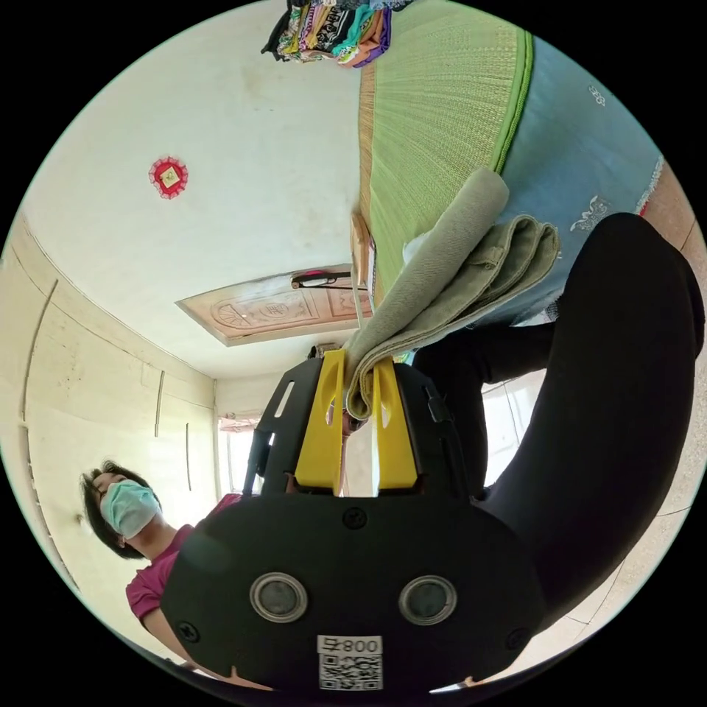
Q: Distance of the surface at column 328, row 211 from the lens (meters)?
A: It's 1.150 meters away.
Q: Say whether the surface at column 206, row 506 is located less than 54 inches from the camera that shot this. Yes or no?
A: No.
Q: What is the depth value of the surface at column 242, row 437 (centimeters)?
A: Maybe 366.9 centimeters.
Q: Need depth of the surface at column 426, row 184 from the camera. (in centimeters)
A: Approximately 34.4 centimeters.
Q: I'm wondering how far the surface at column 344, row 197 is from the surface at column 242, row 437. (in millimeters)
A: I'd say 4284 millimeters.
